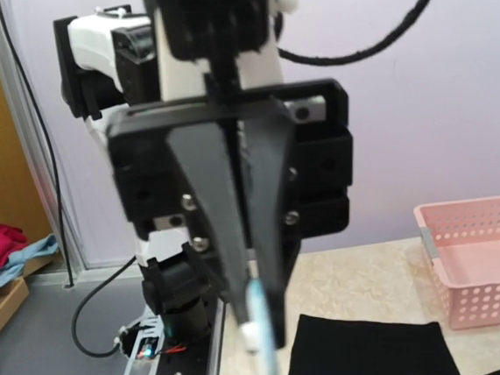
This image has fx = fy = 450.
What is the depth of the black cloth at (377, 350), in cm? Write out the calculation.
Physical size: about 19.9 cm
Opposite edges: (292, 350), (447, 350)
Apparent size = 447 - 292 = 155 px
Distance from the camera = focal length * physical size / apparent size = 450 * 19.9 / 155 = 57.8 cm
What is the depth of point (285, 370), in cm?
53.7
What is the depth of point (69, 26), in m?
0.443
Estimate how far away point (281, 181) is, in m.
0.145
